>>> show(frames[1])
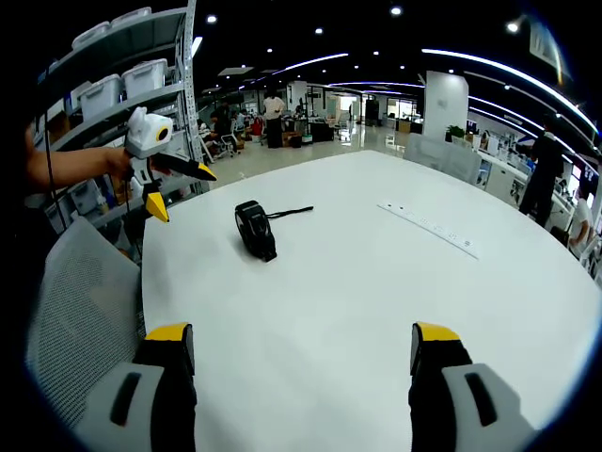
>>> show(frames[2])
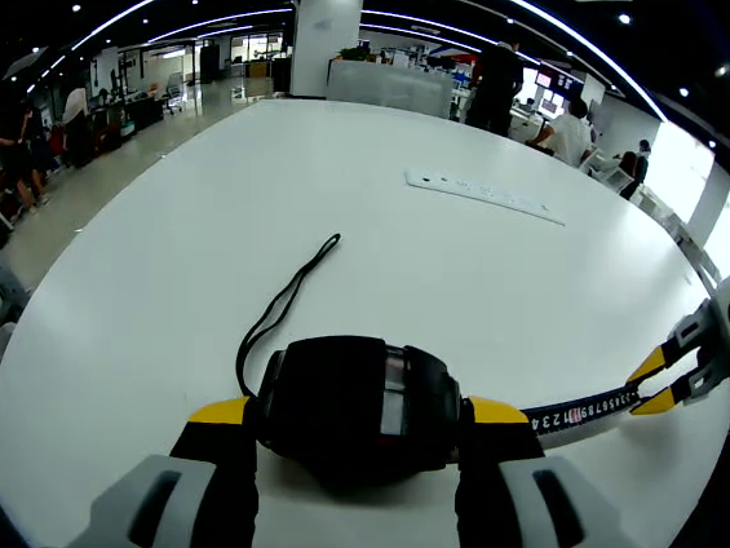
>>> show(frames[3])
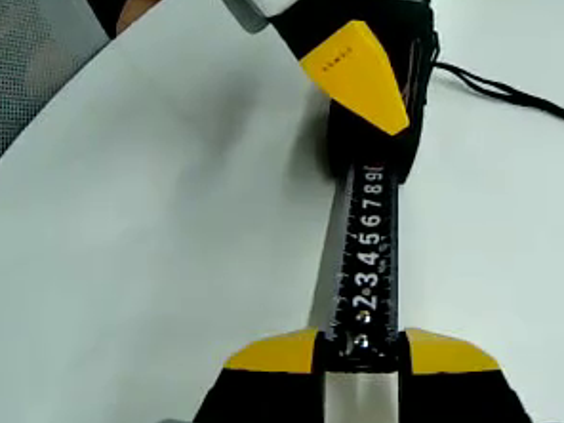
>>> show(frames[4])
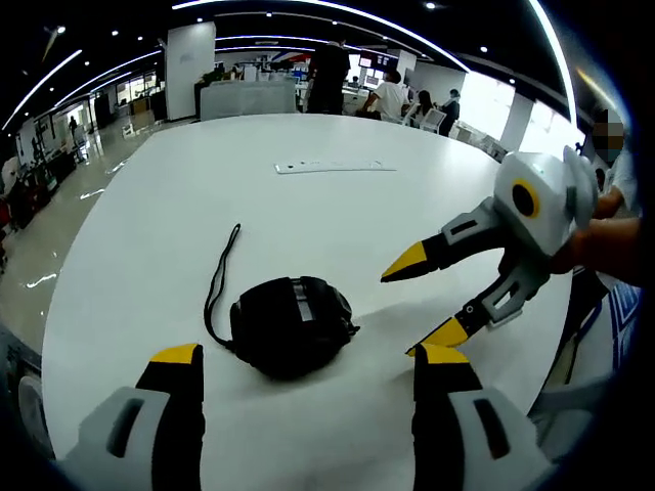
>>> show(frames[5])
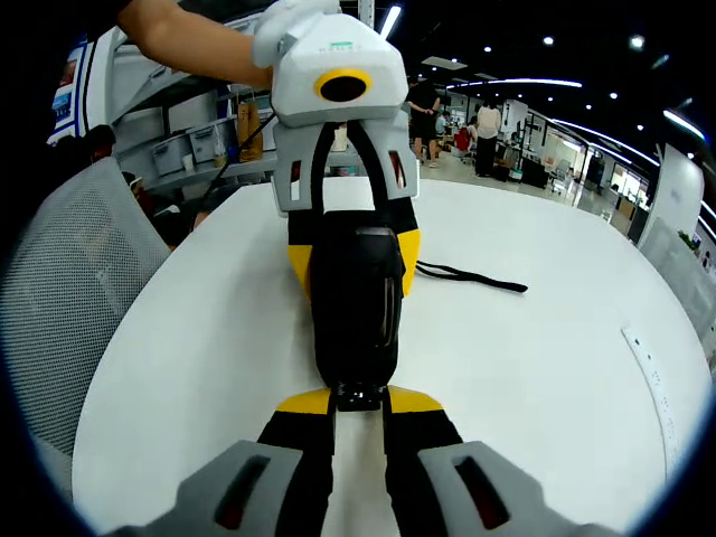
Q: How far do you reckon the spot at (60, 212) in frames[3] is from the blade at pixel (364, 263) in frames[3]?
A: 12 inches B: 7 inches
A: B
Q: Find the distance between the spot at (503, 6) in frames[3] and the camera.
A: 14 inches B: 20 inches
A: A
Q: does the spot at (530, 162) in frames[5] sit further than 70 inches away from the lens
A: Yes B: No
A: A
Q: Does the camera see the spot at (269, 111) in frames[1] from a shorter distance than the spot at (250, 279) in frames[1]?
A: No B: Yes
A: A
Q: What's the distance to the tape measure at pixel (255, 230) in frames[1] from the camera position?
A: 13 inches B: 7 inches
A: A
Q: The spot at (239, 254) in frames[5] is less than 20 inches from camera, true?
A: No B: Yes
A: B
